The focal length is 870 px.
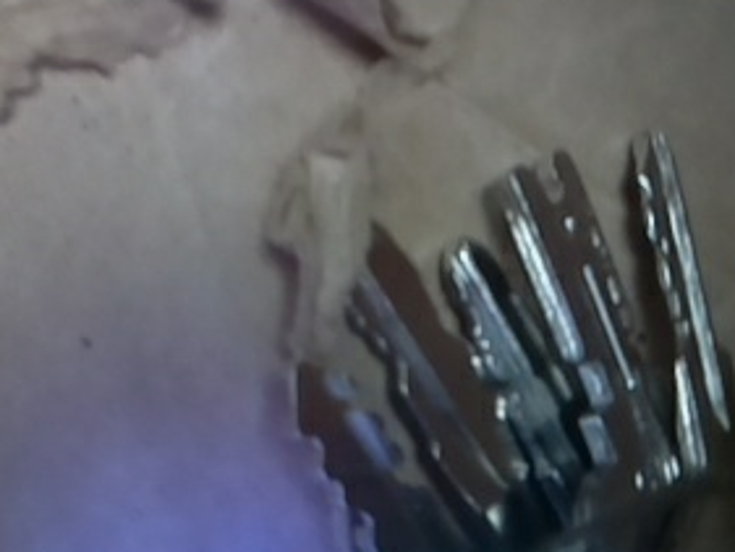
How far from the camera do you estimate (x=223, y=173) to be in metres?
0.067

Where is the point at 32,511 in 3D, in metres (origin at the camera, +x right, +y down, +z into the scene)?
(-0.025, 0.017, 0.060)

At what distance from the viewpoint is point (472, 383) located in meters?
0.072

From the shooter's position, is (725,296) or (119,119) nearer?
(119,119)

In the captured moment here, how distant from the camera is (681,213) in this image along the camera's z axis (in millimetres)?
82

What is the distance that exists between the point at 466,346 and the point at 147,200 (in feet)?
0.092

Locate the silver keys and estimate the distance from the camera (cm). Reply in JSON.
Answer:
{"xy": [545, 406], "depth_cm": 7.3}

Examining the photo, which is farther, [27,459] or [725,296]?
[725,296]

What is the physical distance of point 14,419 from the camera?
0.060 m

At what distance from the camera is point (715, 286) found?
8.4 cm

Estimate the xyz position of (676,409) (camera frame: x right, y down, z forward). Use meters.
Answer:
(0.026, 0.011, 0.078)

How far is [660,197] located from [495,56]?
0.064ft

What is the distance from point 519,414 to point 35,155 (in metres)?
0.043

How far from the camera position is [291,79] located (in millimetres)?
69

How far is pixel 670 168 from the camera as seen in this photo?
82 mm

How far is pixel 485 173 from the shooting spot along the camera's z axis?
0.075m
